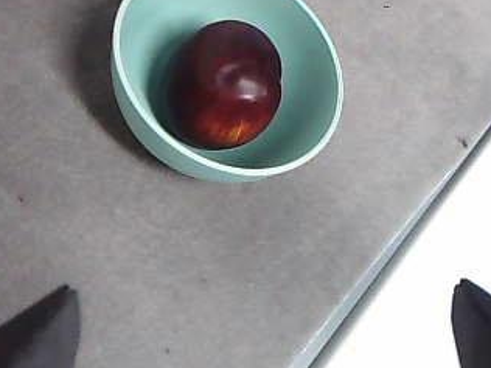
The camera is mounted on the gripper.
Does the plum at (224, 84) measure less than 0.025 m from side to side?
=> no
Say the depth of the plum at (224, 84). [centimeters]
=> 33.9 cm
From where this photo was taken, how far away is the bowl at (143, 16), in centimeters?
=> 36.1 cm
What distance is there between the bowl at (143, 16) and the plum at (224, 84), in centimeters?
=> 6.0 cm
